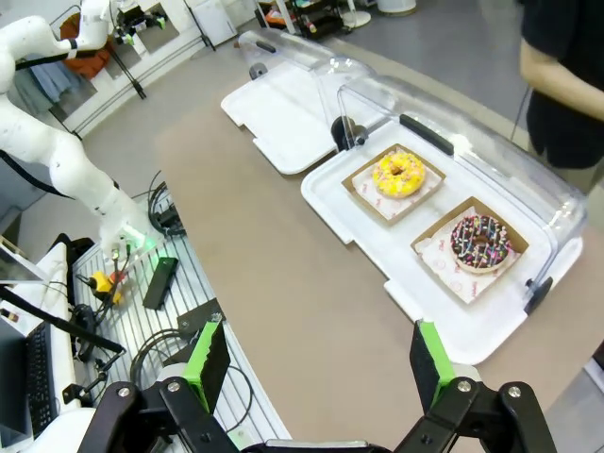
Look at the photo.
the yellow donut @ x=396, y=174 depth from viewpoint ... 0.590 m.
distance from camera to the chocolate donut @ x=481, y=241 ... 0.458 m.
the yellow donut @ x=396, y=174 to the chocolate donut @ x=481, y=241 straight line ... 0.201 m.
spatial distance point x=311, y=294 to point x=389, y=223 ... 0.174 m.
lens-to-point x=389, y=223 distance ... 0.552 m.
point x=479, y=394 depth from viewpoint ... 0.088 m.
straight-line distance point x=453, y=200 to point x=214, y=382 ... 0.526 m.
